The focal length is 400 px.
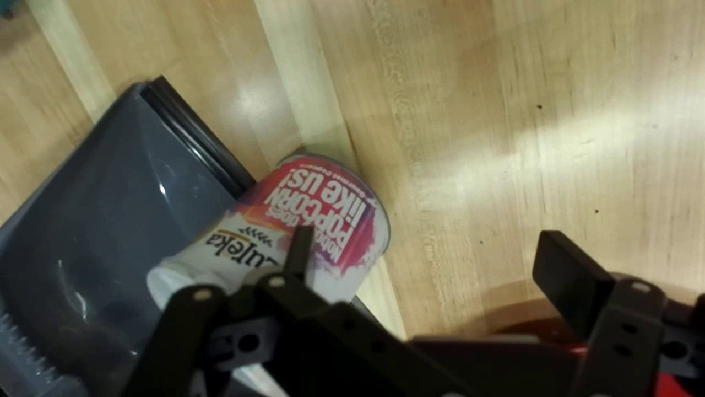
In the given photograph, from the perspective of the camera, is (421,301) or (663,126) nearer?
(663,126)

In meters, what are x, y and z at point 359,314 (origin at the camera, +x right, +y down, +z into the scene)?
(0.002, 0.027, 0.096)

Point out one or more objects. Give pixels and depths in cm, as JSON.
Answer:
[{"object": "cup", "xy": [314, 212], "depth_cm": 18.4}, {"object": "tabletop", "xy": [468, 137], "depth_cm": 20.2}, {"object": "dustpan", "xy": [110, 181], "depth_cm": 26.5}]

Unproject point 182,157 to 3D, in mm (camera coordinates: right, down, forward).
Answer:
(-104, -25, 245)

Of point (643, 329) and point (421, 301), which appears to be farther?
point (421, 301)

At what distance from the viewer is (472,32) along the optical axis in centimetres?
17.9

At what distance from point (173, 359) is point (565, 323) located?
23.1 centimetres

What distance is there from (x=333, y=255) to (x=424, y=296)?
104mm

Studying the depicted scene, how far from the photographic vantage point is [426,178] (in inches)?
8.59

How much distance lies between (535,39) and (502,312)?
159mm

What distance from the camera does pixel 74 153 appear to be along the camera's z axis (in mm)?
250

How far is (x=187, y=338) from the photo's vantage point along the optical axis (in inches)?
3.66

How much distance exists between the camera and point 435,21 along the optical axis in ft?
0.590

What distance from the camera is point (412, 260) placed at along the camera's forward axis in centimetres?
24.7

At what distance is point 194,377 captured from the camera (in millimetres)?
84

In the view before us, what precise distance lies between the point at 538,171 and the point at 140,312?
30.5cm

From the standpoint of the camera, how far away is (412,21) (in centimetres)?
18.2

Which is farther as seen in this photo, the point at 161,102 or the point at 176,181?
the point at 176,181
